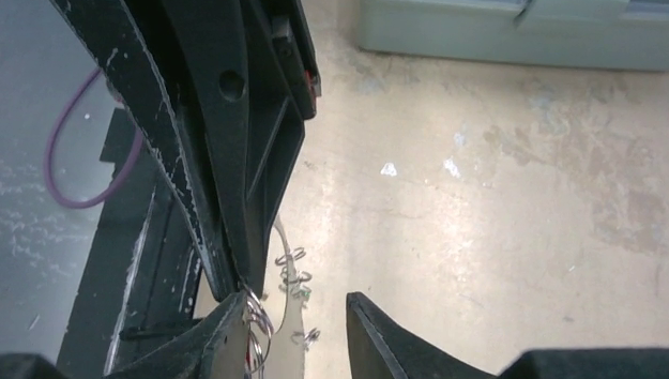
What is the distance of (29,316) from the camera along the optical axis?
1.363 feet

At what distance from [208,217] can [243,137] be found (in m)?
0.032

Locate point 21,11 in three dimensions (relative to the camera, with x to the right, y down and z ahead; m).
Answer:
(-0.378, -0.216, 0.536)

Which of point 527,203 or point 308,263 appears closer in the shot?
point 308,263

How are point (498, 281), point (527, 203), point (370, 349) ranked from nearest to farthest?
point (370, 349) → point (498, 281) → point (527, 203)

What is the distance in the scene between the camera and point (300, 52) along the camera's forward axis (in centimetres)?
18.7

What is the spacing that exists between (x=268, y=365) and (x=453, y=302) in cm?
33.1

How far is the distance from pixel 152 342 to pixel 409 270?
259 mm

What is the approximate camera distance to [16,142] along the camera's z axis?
0.475 m

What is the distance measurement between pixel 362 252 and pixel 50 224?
31.7 centimetres

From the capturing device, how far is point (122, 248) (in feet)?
1.469

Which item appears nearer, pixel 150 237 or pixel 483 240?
pixel 150 237

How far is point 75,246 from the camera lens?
0.443m

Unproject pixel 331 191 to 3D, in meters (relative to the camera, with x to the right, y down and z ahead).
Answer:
(-0.004, 0.002, 0.501)

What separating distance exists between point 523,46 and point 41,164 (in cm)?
54.6

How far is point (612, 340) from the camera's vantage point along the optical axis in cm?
47.4

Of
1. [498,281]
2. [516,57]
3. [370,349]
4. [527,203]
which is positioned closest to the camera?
[370,349]

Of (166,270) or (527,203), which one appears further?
(527,203)

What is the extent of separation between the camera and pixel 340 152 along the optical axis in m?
0.518

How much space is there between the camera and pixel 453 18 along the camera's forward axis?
0.495m

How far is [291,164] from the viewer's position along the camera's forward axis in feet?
0.644

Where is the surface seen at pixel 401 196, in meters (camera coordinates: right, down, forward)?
(0.072, 0.008, 0.507)

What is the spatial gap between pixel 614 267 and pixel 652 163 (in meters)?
0.142
